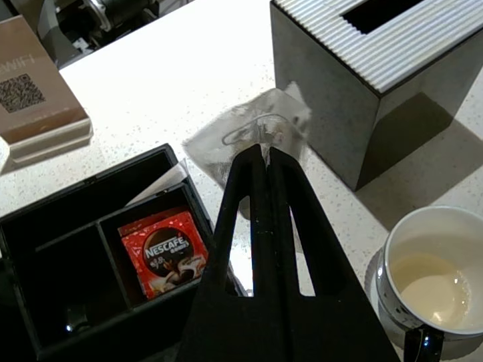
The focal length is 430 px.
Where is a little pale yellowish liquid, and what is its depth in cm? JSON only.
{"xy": [430, 284], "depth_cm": 37.1}
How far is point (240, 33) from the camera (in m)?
0.552
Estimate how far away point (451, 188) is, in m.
0.429
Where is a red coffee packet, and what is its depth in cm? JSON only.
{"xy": [166, 248], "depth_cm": 38.0}
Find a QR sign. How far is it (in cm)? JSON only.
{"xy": [17, 94], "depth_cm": 45.3}
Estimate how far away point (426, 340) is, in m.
0.292
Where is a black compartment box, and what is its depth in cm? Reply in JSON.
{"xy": [112, 333], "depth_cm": 34.7}
